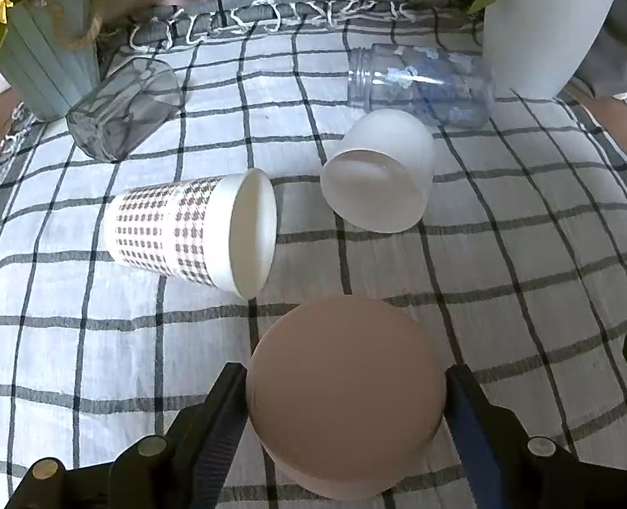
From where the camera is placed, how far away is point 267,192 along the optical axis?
233 millimetres

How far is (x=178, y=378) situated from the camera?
20.8cm

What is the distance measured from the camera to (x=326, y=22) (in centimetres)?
44.1

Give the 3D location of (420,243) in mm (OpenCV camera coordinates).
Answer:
(72, -8, 258)

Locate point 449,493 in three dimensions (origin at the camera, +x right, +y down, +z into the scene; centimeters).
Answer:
(6.9, 12.6, 16.8)

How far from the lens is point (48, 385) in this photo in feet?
0.66

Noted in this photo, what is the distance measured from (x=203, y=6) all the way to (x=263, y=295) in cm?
42.8

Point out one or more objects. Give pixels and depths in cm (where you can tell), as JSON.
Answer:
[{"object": "clear printed jar", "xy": [421, 84]}, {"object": "pink-beige cup", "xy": [343, 393], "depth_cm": 9.8}, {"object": "white plant pot", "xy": [540, 30], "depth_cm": 30.2}, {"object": "white cup", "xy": [382, 170], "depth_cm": 22.7}, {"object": "grey glass", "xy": [122, 106]}, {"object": "houndstooth paper cup", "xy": [198, 234], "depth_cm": 19.2}]

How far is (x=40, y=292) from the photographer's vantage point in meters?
0.24

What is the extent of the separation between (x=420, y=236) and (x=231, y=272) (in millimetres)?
135

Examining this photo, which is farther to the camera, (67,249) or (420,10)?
(420,10)

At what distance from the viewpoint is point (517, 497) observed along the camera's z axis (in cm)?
5.6

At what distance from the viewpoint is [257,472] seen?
179 millimetres

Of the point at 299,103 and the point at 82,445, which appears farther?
the point at 299,103

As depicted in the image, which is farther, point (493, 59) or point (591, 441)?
point (493, 59)

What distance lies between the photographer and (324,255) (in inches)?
9.94

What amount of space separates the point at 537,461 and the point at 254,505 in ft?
0.52

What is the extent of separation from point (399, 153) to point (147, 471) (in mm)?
202
